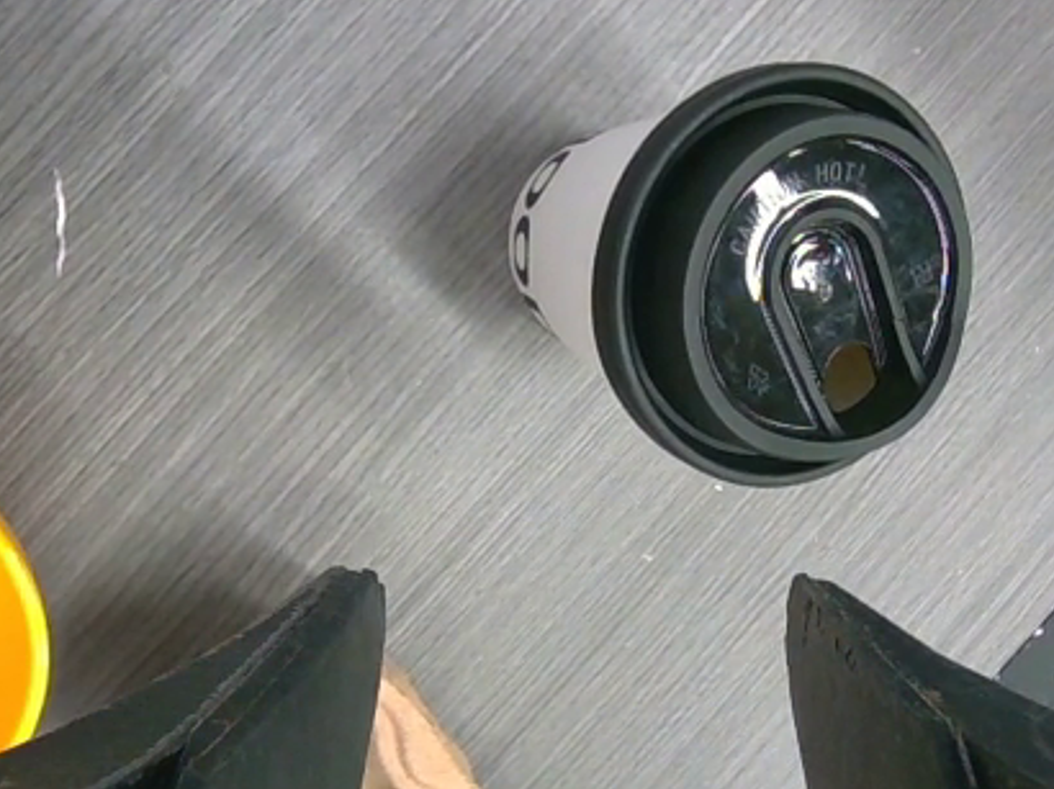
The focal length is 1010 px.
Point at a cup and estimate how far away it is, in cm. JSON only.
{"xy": [751, 253], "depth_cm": 19.5}
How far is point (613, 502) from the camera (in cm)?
33.9
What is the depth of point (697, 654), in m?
0.371
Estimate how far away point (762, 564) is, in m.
0.371
